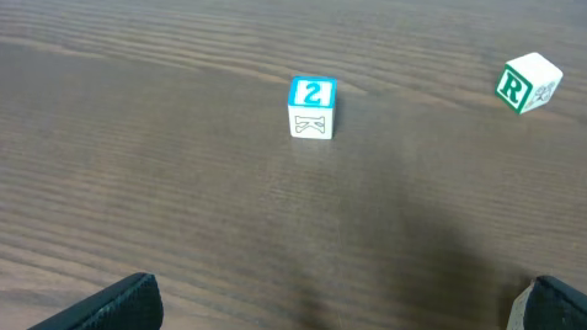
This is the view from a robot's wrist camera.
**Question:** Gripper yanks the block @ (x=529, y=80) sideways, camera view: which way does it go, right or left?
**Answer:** left

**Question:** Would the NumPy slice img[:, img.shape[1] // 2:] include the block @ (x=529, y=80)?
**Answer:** yes

